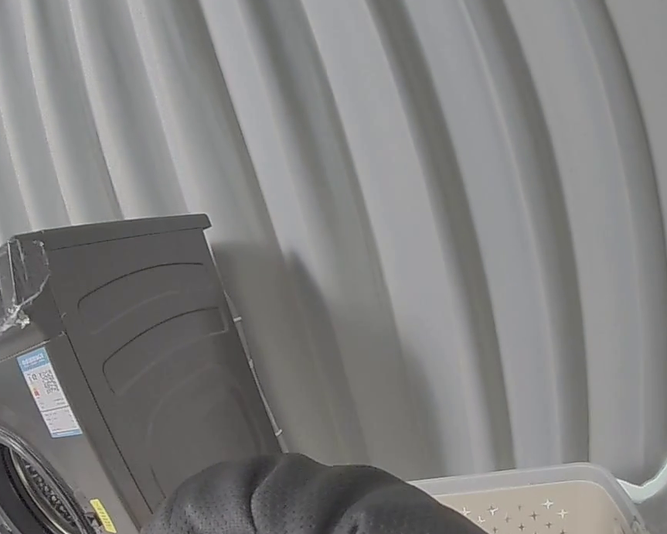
Q1. What's the depth of the point at [464, 1] in this frame (cm)?
A1. The estimated depth of the point at [464, 1] from the camera is 68.9 cm.

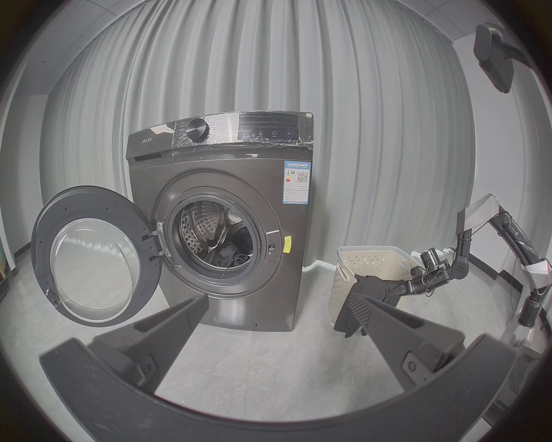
Q2. What's the depth of the point at [288, 134] in this frame (cm)?
A2. The estimated depth of the point at [288, 134] from the camera is 33.1 cm.

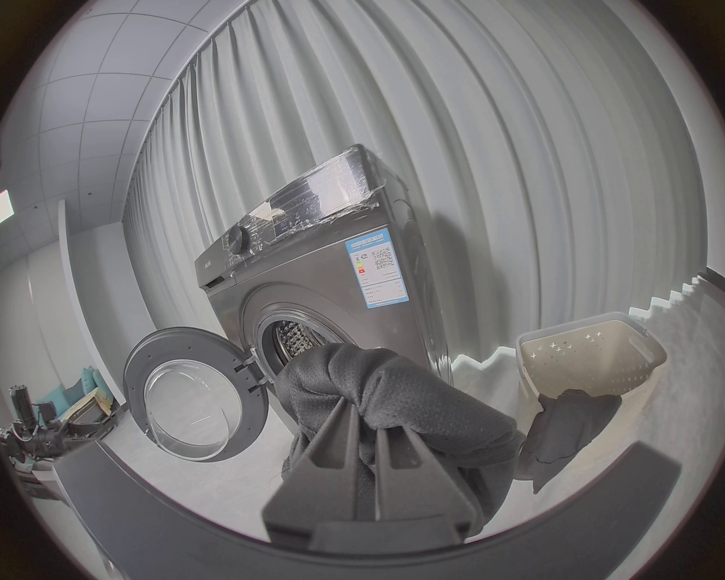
Q3. What's the depth of the point at [431, 161] in this frame (cm)?
A3. The estimated depth of the point at [431, 161] from the camera is 64.3 cm.

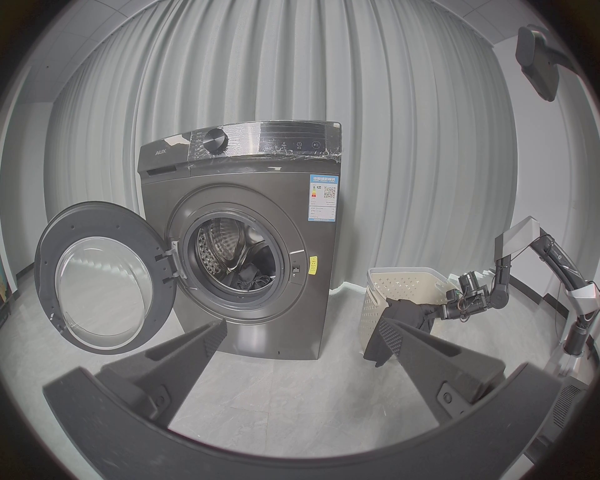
Q4. What's the depth of the point at [409, 281] in this frame (cm)?
A4. The estimated depth of the point at [409, 281] from the camera is 69.5 cm.

